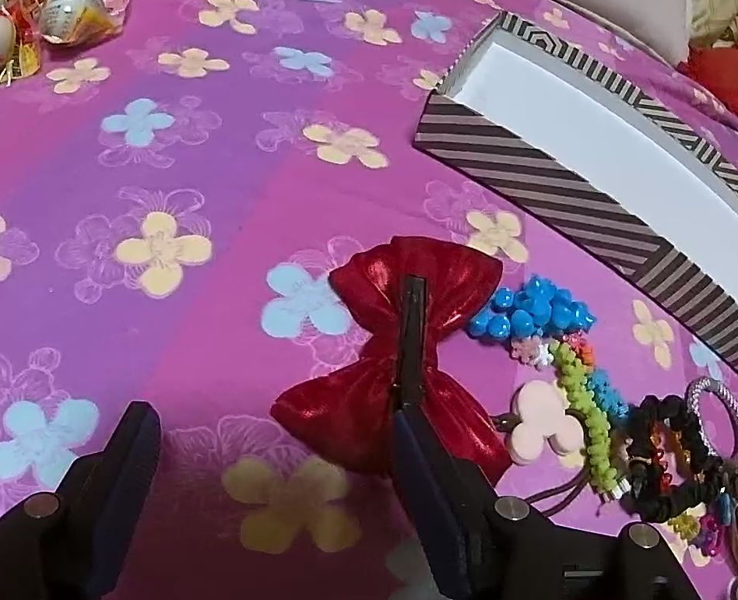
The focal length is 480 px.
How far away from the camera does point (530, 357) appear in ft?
0.632

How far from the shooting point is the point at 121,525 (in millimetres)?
76

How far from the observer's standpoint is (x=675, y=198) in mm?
330

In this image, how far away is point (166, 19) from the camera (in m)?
0.277

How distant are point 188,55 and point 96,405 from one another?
230mm

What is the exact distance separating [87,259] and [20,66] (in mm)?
176

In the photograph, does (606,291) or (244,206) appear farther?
(606,291)

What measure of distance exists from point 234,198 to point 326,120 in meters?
0.082

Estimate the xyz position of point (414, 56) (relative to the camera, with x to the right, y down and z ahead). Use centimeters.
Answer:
(4.1, -18.1, 32.8)

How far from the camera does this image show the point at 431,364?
0.163 metres

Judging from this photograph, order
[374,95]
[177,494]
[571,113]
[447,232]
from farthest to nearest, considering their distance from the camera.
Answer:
[571,113] → [374,95] → [447,232] → [177,494]

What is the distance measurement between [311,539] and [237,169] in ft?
0.534

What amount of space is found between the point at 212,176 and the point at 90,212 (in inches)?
2.29

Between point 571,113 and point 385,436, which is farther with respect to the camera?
point 571,113

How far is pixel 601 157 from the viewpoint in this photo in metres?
0.320

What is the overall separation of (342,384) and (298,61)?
22.6 cm

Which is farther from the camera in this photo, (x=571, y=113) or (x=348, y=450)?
(x=571, y=113)

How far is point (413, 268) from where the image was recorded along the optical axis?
0.586 feet

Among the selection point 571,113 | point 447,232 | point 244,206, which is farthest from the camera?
point 571,113

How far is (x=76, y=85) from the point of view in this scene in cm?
22.2

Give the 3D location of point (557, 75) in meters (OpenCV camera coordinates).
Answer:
(0.181, -0.199, 0.380)

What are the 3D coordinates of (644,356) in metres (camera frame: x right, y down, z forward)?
(0.147, 0.029, 0.222)

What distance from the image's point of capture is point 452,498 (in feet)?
0.281
